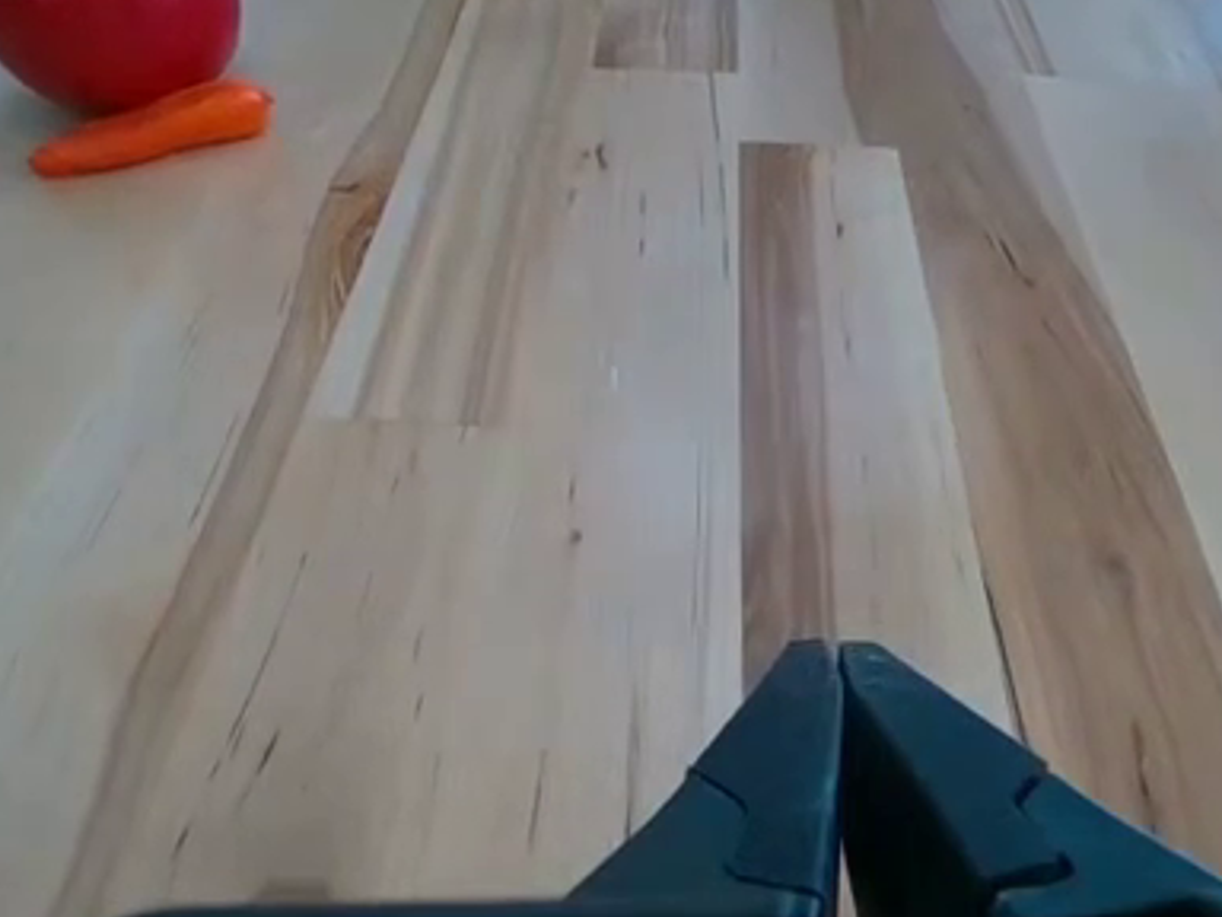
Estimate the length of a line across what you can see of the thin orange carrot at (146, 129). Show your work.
Physical span ≈ 5.7 cm
Edge pixels: (34, 156), (272, 100)
Span in the image = √((272 - 34)² + (156 - 100)²) = 244 px
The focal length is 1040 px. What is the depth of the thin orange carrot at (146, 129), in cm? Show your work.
Depth = focal length × physical span / span in the image = 1040 × 5.7 / 244 = 24.3 cm
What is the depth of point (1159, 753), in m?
0.167
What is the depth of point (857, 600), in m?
0.184
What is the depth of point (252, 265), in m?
0.236
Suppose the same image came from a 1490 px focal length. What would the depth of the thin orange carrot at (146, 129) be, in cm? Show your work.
Depth = focal length × physical span / span in the image = 1490 × 5.7 / 244 = 34.8 cm
